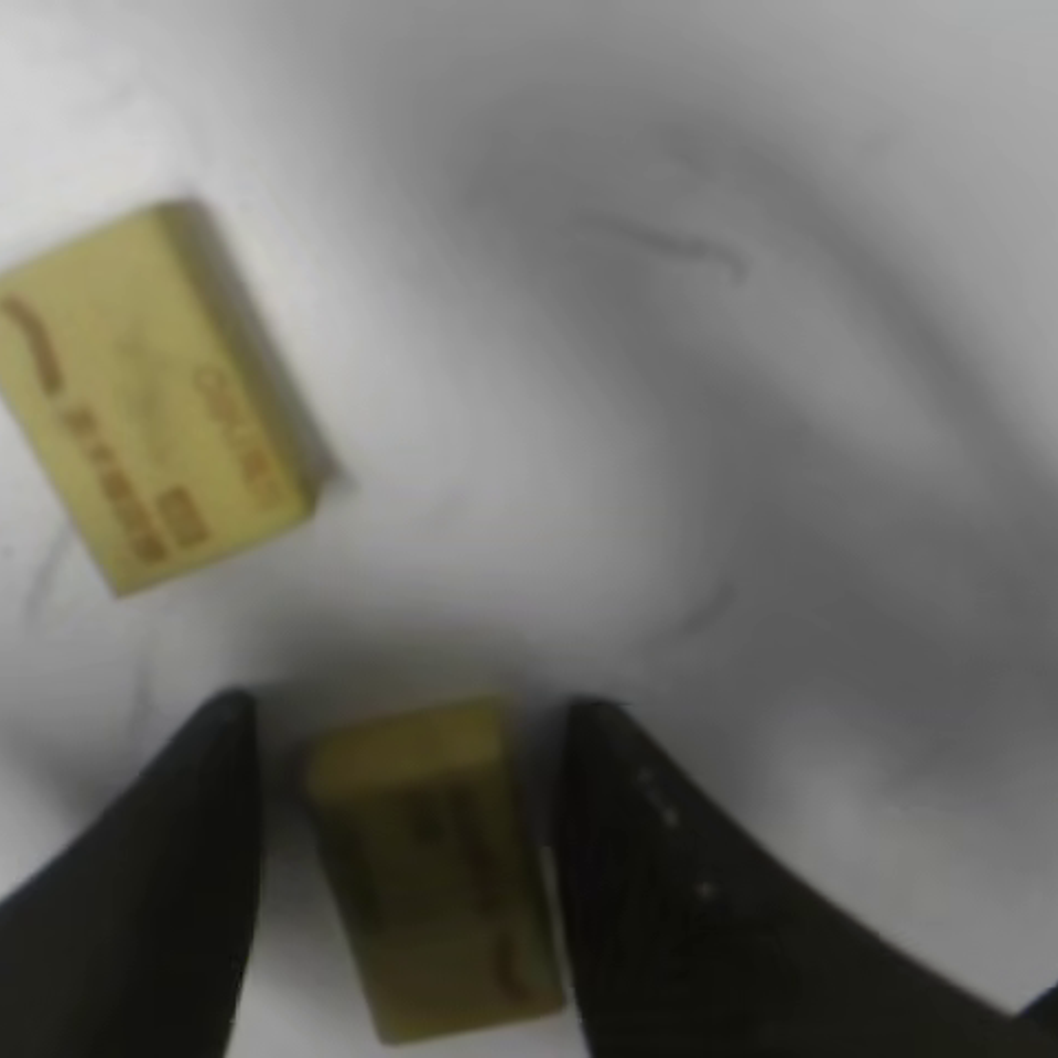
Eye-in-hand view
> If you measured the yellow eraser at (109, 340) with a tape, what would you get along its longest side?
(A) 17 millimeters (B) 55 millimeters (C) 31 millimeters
C
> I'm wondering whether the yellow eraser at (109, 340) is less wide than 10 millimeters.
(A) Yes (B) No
B
